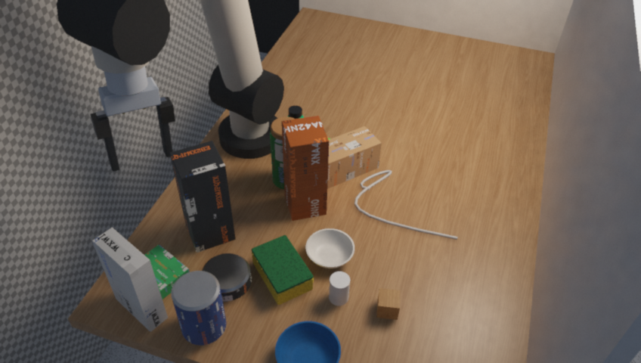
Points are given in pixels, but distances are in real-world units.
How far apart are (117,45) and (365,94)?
74.6 cm

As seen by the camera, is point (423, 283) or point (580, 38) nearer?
point (423, 283)

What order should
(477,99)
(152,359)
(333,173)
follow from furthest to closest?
(152,359), (477,99), (333,173)

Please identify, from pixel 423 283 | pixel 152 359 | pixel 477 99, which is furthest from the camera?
pixel 152 359

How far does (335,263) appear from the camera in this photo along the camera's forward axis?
1048mm

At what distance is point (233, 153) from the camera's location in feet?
4.084

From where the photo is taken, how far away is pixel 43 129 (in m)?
1.216

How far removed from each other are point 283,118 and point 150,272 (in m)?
0.405

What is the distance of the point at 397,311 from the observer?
3.125 feet

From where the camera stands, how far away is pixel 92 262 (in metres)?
1.512

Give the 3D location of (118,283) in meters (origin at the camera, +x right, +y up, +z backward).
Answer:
(-0.324, -0.164, -0.915)

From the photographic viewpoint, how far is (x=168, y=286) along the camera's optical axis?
98.8cm

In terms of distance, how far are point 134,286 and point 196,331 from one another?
12.2cm

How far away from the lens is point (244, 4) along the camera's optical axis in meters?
1.017

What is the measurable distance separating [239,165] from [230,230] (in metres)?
0.211

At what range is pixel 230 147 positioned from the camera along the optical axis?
1.237 meters

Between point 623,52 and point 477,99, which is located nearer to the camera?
point 623,52

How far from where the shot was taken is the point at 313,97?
141.3 cm

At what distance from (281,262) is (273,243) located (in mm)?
46

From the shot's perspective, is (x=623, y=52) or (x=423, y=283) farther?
(x=423, y=283)

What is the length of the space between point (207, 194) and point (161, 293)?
186 mm

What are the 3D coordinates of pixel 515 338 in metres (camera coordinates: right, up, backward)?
(0.325, -0.261, -0.949)

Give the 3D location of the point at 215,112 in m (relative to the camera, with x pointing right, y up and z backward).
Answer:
(-0.372, 0.244, -2.012)
